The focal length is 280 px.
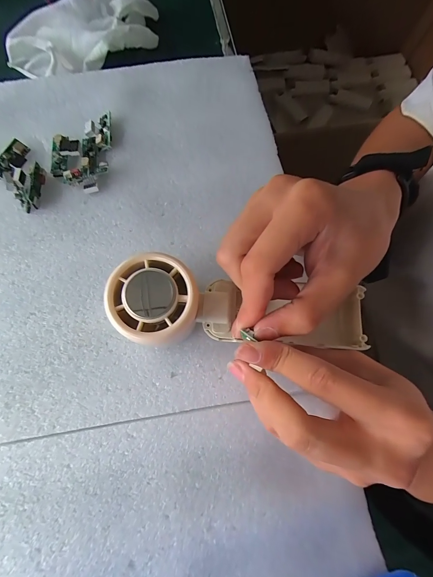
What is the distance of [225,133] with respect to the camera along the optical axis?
0.268 meters

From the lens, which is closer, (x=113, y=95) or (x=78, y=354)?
(x=78, y=354)

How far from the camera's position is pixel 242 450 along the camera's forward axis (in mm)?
195

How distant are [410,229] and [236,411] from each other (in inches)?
9.01

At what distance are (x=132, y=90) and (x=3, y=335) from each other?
0.831 ft

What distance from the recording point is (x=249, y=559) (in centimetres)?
17.7

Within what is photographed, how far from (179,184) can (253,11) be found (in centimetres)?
71.3

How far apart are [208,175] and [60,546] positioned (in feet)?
0.964

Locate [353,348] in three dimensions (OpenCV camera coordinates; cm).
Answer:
(8.5, 3.9, 18.3)

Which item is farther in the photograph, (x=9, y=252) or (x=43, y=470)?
(x=9, y=252)

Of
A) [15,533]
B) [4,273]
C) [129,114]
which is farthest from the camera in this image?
[129,114]

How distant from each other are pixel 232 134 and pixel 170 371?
0.219 metres

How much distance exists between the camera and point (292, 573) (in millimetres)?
180

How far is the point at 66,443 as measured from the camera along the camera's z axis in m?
0.181

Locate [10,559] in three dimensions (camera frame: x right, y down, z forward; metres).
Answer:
(-0.132, 0.173, 0.160)

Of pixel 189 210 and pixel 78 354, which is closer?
pixel 78 354

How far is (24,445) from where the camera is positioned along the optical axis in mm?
177

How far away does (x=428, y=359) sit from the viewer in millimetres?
262

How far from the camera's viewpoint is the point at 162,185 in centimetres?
24.5

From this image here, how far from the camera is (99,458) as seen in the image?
0.182 meters

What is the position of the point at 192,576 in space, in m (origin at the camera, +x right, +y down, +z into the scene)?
(-0.016, 0.185, 0.170)

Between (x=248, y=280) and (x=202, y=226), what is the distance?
4.09 inches

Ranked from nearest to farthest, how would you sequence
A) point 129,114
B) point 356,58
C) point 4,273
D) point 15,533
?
point 15,533, point 4,273, point 129,114, point 356,58
